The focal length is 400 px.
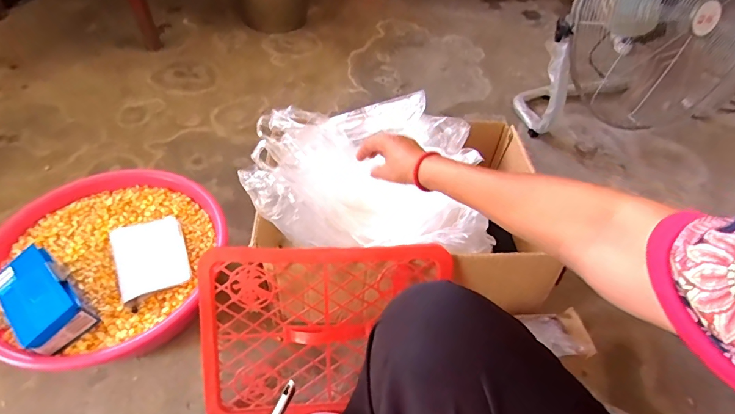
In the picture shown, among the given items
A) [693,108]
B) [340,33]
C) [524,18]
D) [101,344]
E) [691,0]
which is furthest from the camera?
[524,18]

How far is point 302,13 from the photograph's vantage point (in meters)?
1.49

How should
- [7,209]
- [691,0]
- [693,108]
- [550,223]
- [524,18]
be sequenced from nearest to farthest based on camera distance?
[550,223] < [7,209] < [691,0] < [693,108] < [524,18]

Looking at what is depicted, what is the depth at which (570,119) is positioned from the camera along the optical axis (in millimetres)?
1205

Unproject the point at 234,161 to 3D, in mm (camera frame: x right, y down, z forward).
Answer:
(-324, -111, 977)

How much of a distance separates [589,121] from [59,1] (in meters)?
1.77

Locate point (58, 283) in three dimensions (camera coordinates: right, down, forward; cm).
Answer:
(-42.0, 10.4, 54.6)

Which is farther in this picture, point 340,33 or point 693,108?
point 340,33

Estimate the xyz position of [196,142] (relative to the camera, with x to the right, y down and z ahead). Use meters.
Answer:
(-0.436, -0.164, 1.019)

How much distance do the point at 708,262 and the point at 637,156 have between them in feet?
3.38

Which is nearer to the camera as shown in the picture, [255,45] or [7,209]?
[7,209]

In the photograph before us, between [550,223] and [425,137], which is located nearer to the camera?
[550,223]

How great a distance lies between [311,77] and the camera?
1.24m

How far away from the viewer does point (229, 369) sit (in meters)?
0.61

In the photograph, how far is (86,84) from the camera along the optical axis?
1124mm

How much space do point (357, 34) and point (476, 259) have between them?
3.747 feet

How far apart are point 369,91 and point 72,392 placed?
972mm

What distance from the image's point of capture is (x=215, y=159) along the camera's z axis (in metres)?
0.98

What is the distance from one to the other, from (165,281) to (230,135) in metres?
0.52

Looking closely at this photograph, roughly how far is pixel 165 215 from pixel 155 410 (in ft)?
1.04

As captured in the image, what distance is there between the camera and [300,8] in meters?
1.47

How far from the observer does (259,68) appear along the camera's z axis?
125.9 centimetres

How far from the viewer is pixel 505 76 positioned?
1.36m
